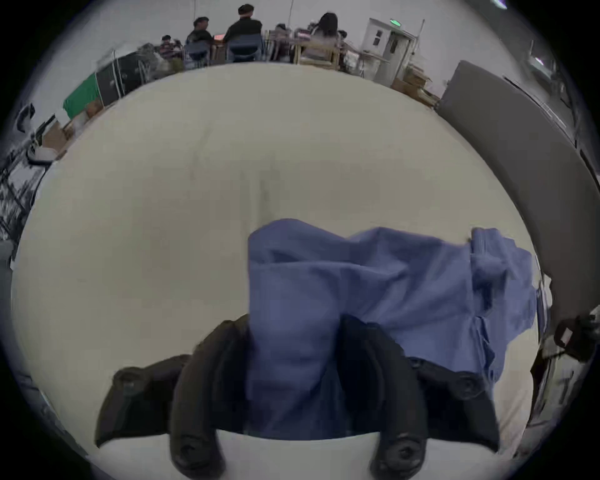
What's the camera's distance to the point at x=437, y=128 in cm?
About 46.0 cm.
Determine whether the point at x=345, y=93 is positioned farther from the camera than the point at x=391, y=103. True or false?
False
Where along the depth axis is the point at x=214, y=96, counting from the camera in cm?
The point at x=214, y=96 sits about 25.5 cm away.
please estimate depth for the point at x=249, y=87
Report lengths in cm.
That's 29.0 cm.
